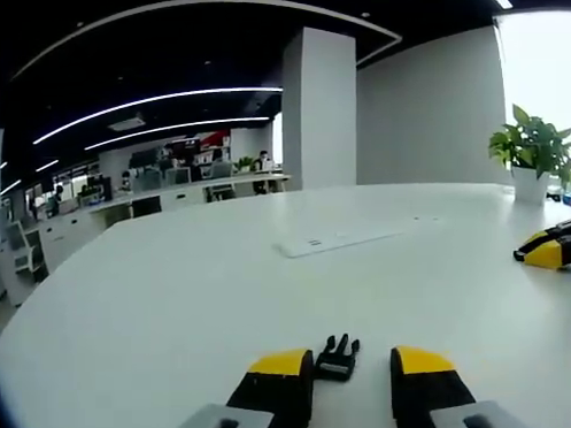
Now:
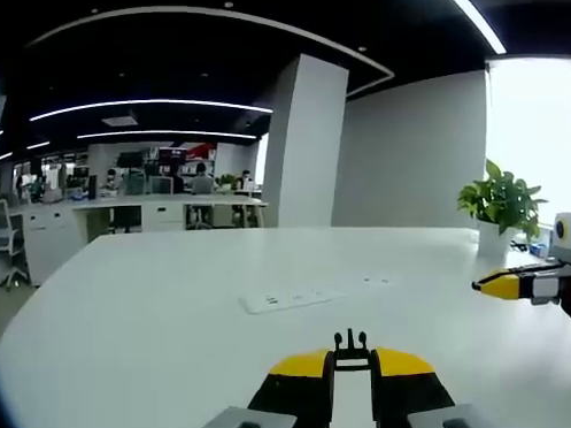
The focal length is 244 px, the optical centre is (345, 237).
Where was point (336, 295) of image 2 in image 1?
[384, 236]
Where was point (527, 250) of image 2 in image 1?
[561, 200]
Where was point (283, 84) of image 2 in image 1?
[289, 60]
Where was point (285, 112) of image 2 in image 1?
[296, 87]
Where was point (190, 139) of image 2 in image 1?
[201, 130]
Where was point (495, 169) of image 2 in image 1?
[523, 115]
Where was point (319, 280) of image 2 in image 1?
[362, 225]
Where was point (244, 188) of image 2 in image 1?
[263, 168]
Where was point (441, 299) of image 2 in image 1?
[498, 236]
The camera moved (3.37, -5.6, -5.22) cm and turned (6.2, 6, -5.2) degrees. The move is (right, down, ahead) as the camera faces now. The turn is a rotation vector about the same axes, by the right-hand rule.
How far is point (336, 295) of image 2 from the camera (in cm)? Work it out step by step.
Match in image 1: (384, 236)
Lens distortion: small
Corrected for the turn = (384, 236) rotated by (-6.2, -6, 5.2) degrees = (357, 265)
Shift in y = 265 − 295 = -30 px
Pixels from centre = 265 − 237 = 28 px
Depth = (focal length × move down − pixels from centre × move ahead) ÷ shift = (244 × (-5.6) − 28 × (-5.22)) ÷ (-30) = (-1366.4 − (-146.16)) ÷ (-30) = -1220.24 ÷ (-30) = 40.7 cm
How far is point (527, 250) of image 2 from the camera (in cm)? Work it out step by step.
Match in image 1: (561, 200)
Lens distortion: too large to triangulate
Depth ≈ 107.5 cm
